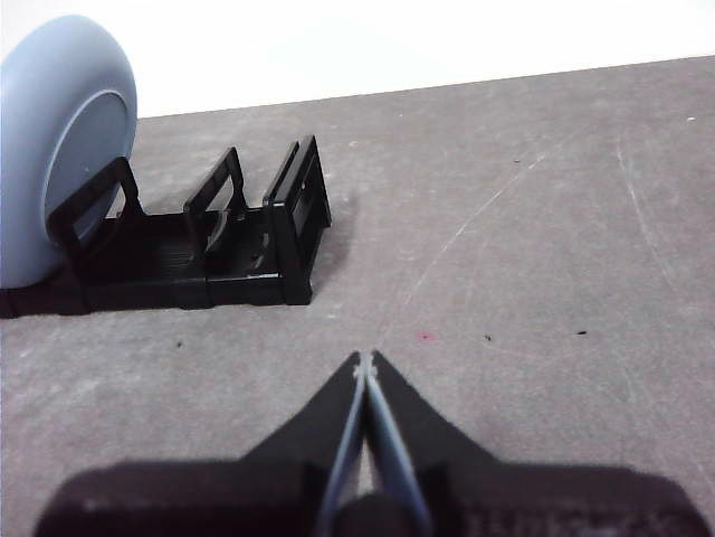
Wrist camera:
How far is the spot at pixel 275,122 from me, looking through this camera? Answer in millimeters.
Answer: Approx. 696mm.
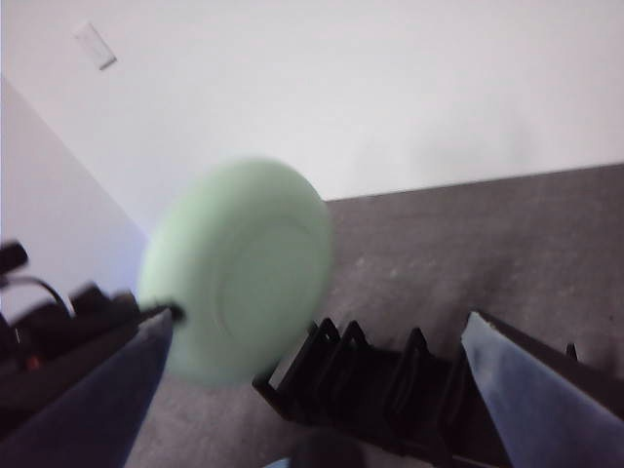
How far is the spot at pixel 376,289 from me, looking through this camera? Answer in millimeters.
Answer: Approx. 698mm.
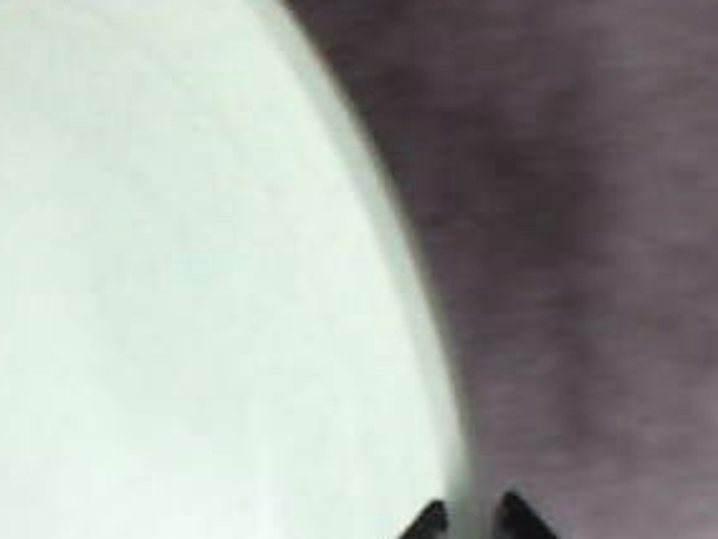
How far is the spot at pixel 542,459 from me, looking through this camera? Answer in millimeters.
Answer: Approx. 208mm.
